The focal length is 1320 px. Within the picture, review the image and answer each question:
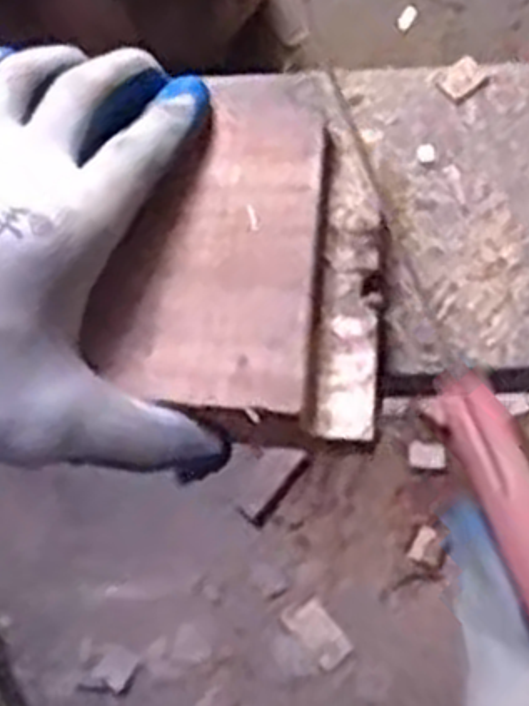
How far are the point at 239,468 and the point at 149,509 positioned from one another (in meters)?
0.069

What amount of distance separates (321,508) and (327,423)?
0.499 metres

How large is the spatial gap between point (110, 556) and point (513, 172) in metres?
0.523

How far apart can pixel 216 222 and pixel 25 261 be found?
0.076 meters

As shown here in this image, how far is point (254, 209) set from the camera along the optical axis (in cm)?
46.2

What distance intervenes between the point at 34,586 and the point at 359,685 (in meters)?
0.230

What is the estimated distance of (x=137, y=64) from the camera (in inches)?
18.74

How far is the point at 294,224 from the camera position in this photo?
1.503ft

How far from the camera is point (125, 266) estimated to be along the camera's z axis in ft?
1.521

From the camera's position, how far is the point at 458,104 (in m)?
0.515

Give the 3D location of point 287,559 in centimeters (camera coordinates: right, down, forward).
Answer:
(1.6, 13.9, 92.7)

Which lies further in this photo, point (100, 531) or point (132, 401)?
point (100, 531)

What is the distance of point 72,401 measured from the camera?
420mm

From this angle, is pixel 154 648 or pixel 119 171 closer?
pixel 119 171

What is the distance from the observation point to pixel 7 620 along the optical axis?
3.035 feet

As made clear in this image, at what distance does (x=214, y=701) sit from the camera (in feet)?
2.950

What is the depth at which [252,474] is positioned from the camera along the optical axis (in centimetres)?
94.0

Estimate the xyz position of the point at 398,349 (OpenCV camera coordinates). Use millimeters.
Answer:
(48, -2, 477)

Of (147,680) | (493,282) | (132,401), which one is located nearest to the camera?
(132,401)

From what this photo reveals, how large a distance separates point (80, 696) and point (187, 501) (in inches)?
5.65

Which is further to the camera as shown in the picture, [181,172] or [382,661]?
[382,661]

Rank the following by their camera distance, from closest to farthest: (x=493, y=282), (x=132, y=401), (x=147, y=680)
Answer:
(x=132, y=401)
(x=493, y=282)
(x=147, y=680)

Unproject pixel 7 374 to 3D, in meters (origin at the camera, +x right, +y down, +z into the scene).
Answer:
(-0.079, 0.006, 0.410)
